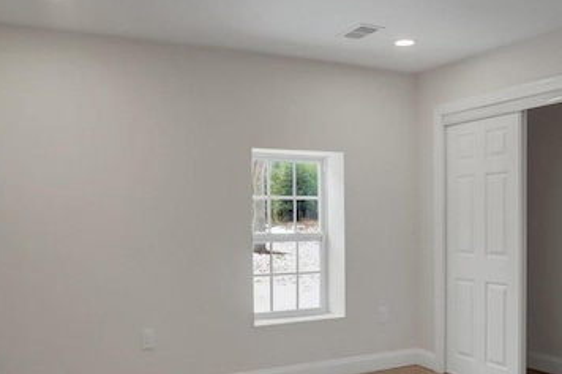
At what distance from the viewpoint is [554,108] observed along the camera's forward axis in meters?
5.10

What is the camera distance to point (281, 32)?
163 inches

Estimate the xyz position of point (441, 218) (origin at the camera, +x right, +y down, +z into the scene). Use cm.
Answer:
(128, 25, 494)

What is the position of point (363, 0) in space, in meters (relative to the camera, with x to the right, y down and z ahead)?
(0.47, -1.03, 3.56)

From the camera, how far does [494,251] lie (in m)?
4.45

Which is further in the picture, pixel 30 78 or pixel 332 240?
pixel 332 240

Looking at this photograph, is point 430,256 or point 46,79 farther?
point 430,256

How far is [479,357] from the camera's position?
4576mm

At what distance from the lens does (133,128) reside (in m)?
4.24

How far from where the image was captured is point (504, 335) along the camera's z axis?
14.3 feet

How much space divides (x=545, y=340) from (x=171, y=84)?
3.65 meters

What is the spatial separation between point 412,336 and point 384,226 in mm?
986

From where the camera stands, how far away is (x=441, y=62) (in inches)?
192

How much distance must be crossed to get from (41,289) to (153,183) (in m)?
0.97

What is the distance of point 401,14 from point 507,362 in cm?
250

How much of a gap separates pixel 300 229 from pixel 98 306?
1698 mm

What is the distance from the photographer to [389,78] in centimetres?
519

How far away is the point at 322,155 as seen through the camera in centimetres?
500

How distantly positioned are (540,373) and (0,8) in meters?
4.72

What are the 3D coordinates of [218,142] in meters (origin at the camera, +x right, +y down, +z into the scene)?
(-0.44, -0.31, 4.51)
